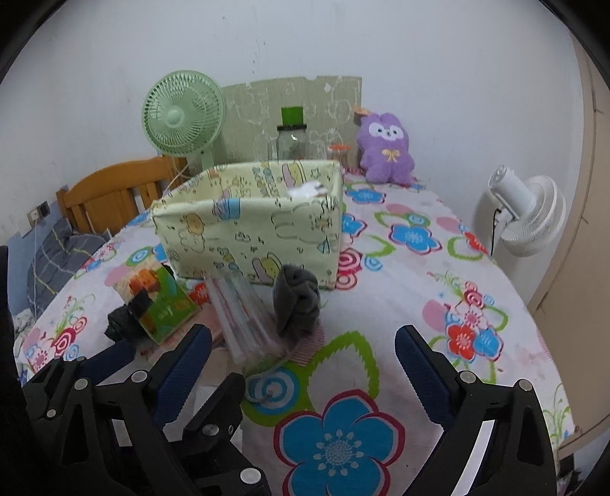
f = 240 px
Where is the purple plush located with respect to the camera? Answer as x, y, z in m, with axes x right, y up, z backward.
[0.195, 0.266, -0.488]

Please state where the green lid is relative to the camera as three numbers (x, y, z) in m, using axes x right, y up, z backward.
[-0.024, 0.333, -0.465]

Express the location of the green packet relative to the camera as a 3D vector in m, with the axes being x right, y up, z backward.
[-0.126, -0.036, -0.184]

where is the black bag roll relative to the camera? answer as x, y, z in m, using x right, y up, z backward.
[-0.176, -0.060, -0.166]

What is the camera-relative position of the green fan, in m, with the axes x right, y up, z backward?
[-0.256, 0.315, -0.382]

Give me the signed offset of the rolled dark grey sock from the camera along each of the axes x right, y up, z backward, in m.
[-0.004, -0.029, -0.169]

